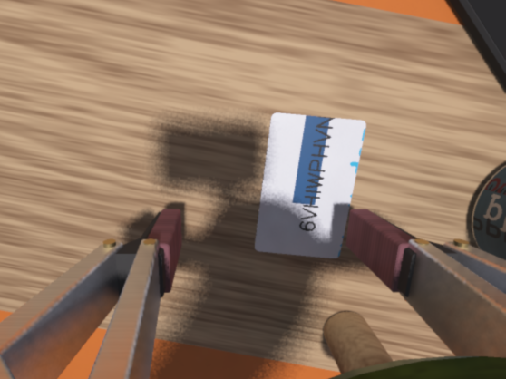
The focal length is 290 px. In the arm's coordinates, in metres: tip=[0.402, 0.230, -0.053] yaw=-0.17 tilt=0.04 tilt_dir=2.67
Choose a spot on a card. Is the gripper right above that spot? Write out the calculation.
Card: at (307, 184)
Spot straight below the gripper: (259, 213)
Offset right in the picture ≈ 0.028 m
Offset up in the picture ≈ 0.018 m
Picture right, in the arm's axes = (cos(yaw), sin(yaw)) = (cos(-0.17), sin(-0.17)) = (0.986, -0.169)
Picture up, in the arm's axes = (-sin(yaw), cos(yaw)) = (0.169, 0.986)
Move = offset right × picture right + offset up × picture up = 0.028 × (0.986, -0.169) + 0.018 × (0.169, 0.986) = (0.031, 0.013) m
New position = tip + move = (0.402, 0.230) + (0.031, 0.013) = (0.433, 0.243) m
Distance to move = √(0.031² + 0.013²) = 0.034 m
Lined up (within 0.02 m)? 0.034 ≥ 0.02, so no
